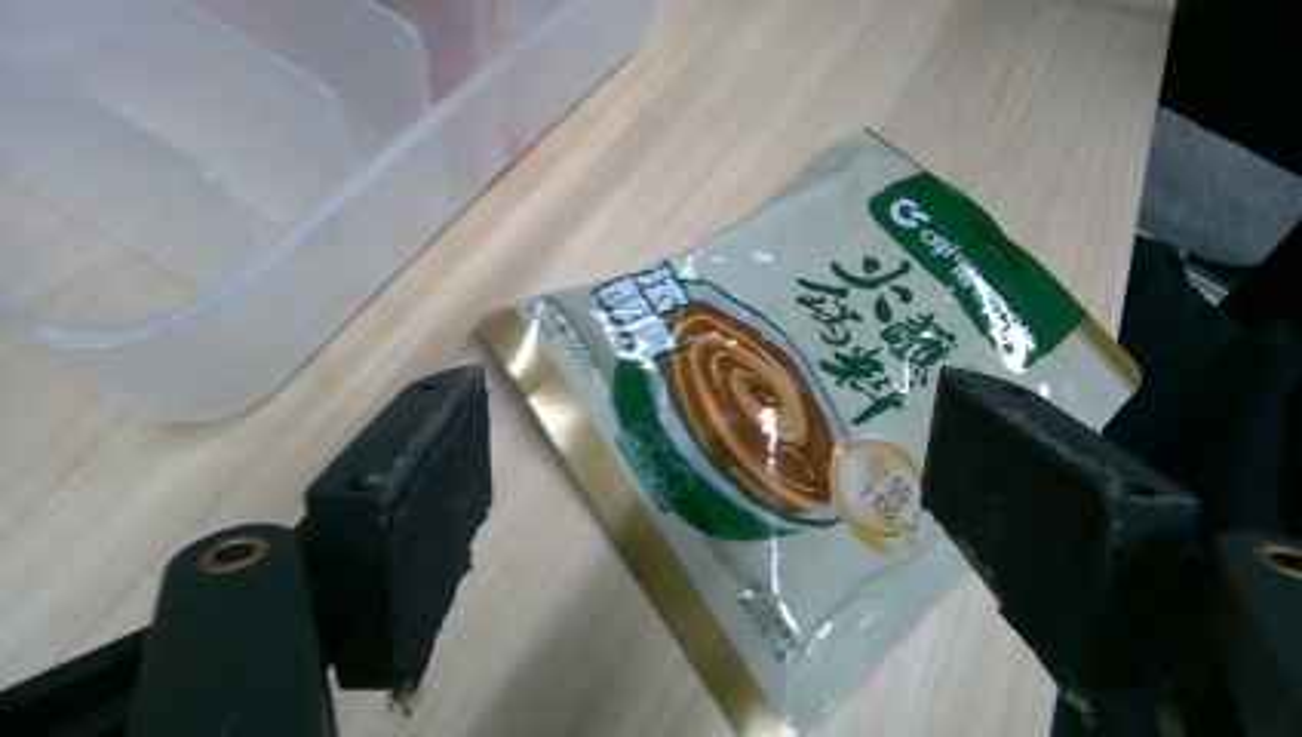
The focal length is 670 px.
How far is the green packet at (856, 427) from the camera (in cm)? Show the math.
True size ≈ 11.1 cm
Endpoints: (729, 228), (954, 579)
Apparent size = √((954 − 729)² + (579 − 228)²) = 417 px
Depth = focal length × true size / apparent size = 670 × 11.1 / 417 = 17.8 cm
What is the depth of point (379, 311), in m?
0.180
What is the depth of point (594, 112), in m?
0.233
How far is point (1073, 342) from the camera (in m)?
0.216
